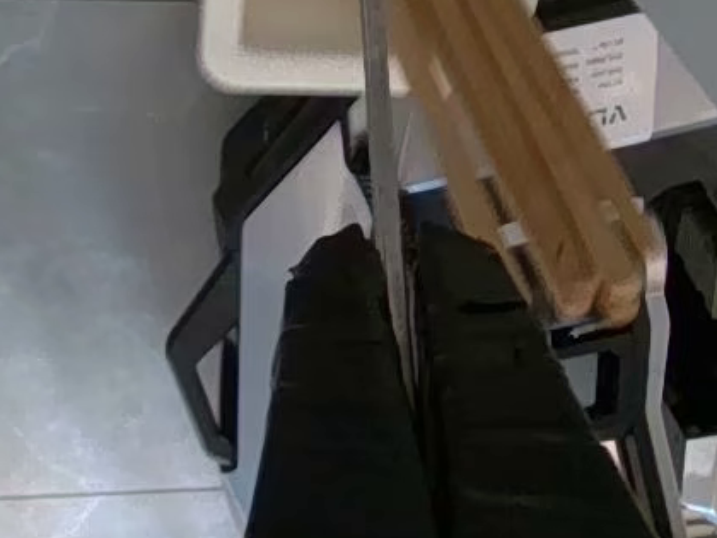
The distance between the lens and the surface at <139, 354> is 1.110 metres.
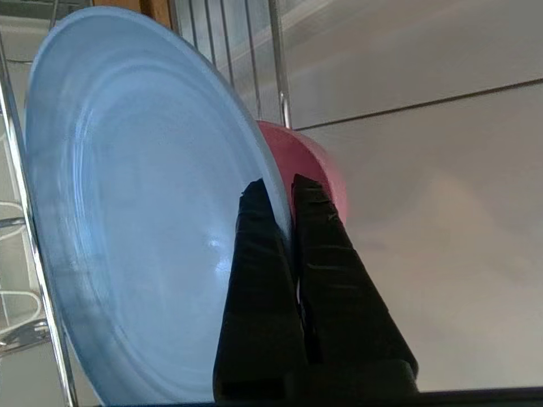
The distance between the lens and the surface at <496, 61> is 0.256 metres.
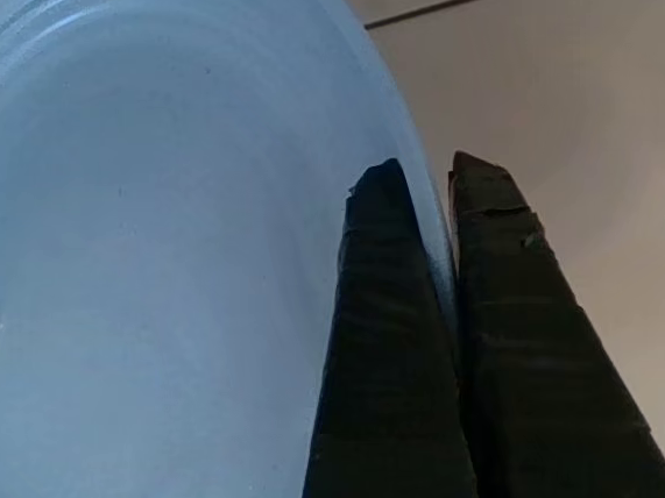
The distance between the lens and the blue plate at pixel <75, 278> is 0.201 metres.
